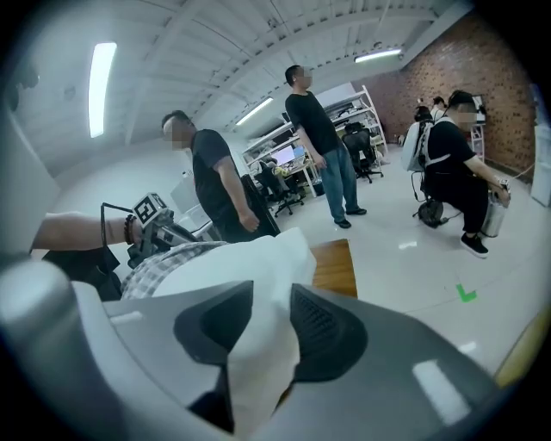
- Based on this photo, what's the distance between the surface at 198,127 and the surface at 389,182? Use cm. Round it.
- approx 444 centimeters
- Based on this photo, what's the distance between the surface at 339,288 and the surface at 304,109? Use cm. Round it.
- approx 135 centimeters
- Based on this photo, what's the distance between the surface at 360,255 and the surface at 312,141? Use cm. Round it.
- approx 113 centimeters
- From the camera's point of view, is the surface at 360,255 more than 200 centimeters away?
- No
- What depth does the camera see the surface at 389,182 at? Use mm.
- The camera is 1795 millimeters from the surface at 389,182.
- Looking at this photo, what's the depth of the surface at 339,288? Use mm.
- 229 millimeters.
